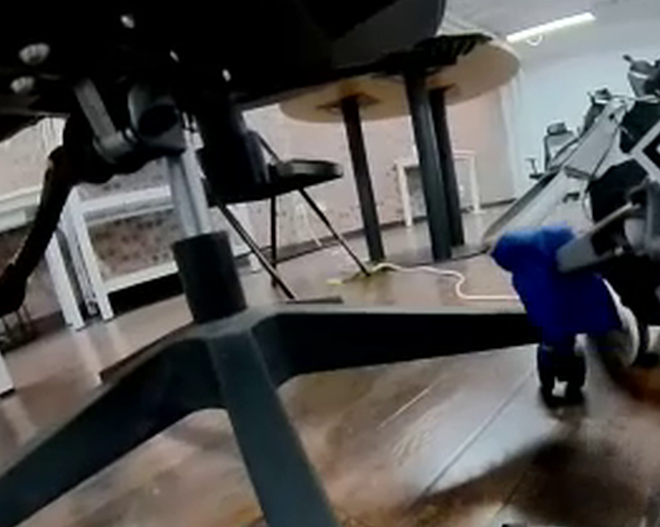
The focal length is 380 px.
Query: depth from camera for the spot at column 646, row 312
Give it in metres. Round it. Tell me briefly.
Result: Maybe 0.27 m.
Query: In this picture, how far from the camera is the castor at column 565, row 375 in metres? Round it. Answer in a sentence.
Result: I'd say 0.35 m.
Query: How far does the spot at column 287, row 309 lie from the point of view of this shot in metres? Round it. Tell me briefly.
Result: Roughly 0.32 m from the viewpoint.
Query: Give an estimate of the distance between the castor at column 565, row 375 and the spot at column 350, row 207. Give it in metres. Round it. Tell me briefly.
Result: Close to 3.66 m.
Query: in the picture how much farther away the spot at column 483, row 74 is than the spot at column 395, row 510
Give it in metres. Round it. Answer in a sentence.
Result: My estimate is 1.23 m.
